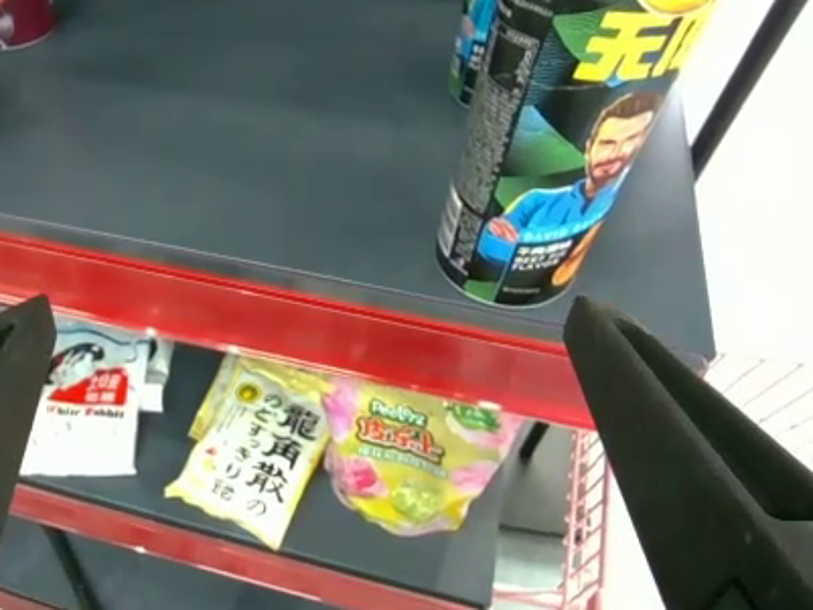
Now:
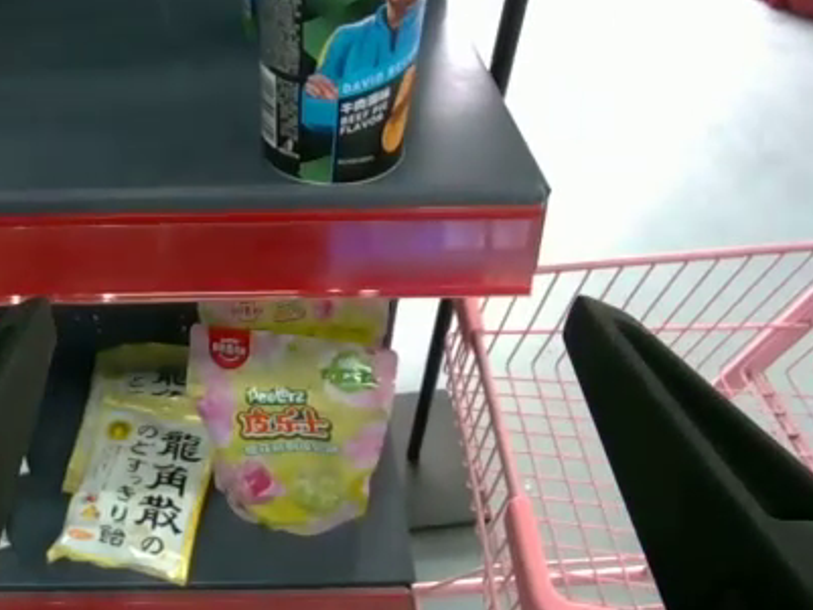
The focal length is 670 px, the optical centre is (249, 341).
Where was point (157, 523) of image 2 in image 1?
[264, 489]
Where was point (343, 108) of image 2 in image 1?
[520, 250]
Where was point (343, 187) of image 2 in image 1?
[502, 309]
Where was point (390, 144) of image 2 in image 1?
[560, 280]
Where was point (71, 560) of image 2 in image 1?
[184, 501]
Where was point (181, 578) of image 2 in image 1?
[275, 542]
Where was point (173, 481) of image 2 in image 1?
[286, 453]
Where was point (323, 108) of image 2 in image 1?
[500, 245]
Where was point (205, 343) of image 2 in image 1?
hidden
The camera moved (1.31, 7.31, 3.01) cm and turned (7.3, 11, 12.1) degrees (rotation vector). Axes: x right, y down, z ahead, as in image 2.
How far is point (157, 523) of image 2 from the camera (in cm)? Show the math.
Same point in image 1: (264, 489)
Lens distortion: small
Corrected for the turn = (264, 489) rotated by (-7.3, -11, -12.1) degrees = (175, 590)
Shift in y = 590 − 523 = 67 px
Pixels from centre = 590 − 341 = 249 px
Depth = (focal length × move down − pixels from centre × move ahead) / shift = (670 × 7.31 − 249 × 3.01) / 67 = (4897.7 − 749.49) / 67 = 4148.21 / 67 = 61.9 cm
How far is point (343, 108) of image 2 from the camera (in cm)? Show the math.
Same point in image 1: (520, 250)
Lens distortion: small
Corrected for the turn = (520, 250) rotated by (-7.3, -11, -12.1) degrees = (363, 300)
Shift in y = 300 − 108 = 192 px
Pixels from centre = 300 − 341 = -41 px
Depth = (focal length × move down − pixels from centre × move ahead) / shift = (670 × 7.31 − (-41) × 3.01) / 192 = (4897.7 − (-123.41)) / 192 = 5021.11 / 192 = 26.2 cm
